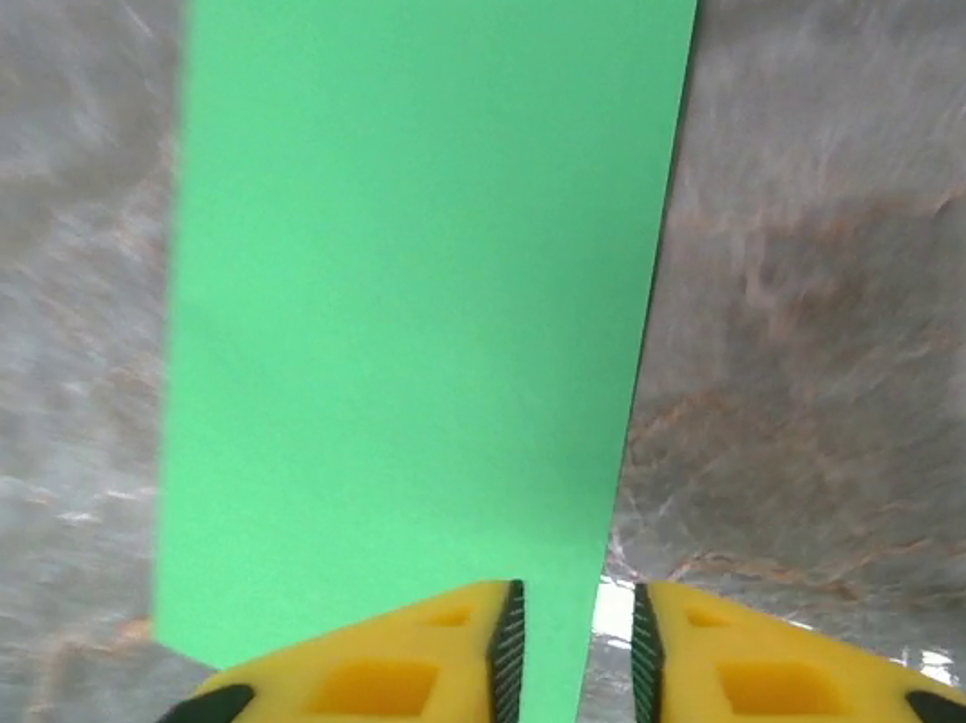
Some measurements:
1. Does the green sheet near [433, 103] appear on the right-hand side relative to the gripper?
no
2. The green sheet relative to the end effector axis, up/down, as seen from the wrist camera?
up 0.057 m
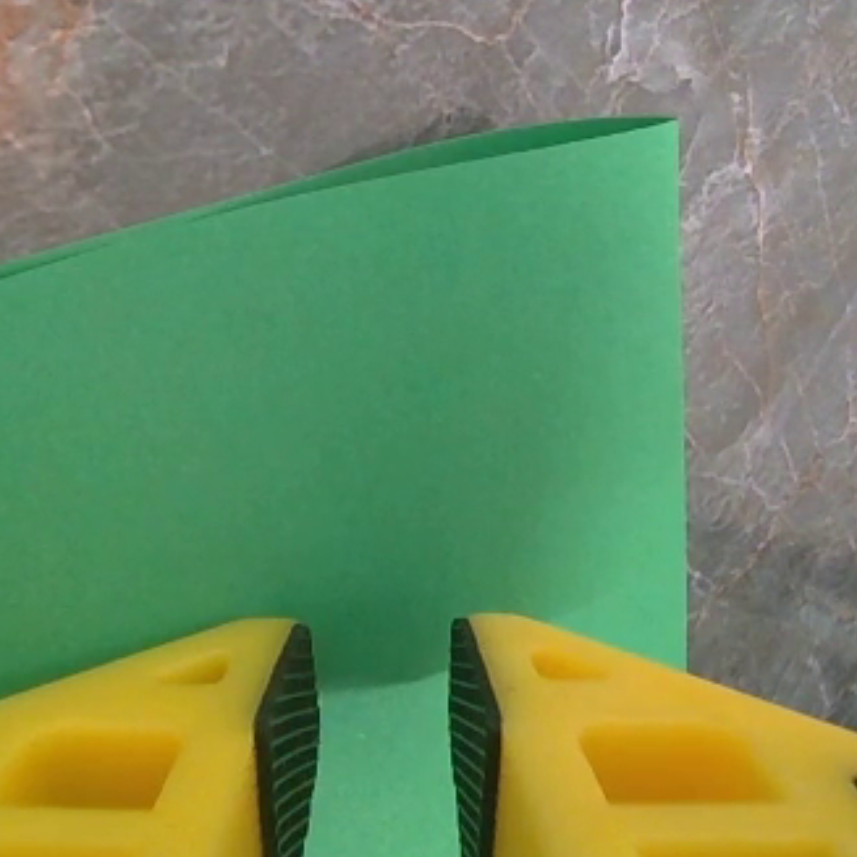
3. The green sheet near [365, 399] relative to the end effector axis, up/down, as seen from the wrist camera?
up 0.023 m
